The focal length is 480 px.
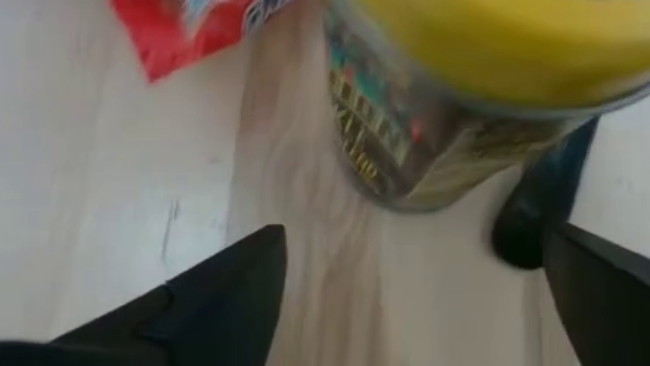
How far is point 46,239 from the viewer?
15.0 cm

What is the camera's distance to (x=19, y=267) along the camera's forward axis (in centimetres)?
14.9

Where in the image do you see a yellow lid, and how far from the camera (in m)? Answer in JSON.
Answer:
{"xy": [495, 40], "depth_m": 0.042}

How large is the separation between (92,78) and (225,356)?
11.7 centimetres

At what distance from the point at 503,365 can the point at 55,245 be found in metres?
0.136

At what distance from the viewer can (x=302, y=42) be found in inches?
6.24

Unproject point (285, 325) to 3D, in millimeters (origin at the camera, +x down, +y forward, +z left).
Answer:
(41, 142, 11)

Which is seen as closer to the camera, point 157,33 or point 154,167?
point 157,33

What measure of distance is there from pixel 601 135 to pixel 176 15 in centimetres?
13.3

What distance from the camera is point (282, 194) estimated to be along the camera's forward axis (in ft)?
0.490

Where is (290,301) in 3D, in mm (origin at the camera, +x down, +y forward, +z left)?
(35, 143, 10)

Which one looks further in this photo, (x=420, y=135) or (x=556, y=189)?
(x=556, y=189)

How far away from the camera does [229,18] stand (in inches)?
4.91

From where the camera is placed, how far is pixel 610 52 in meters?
0.041

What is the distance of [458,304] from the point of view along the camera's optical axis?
14.1 centimetres

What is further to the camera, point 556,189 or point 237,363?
point 556,189

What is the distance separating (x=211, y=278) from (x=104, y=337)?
2.0 cm

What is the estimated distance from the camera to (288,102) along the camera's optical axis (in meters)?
0.155
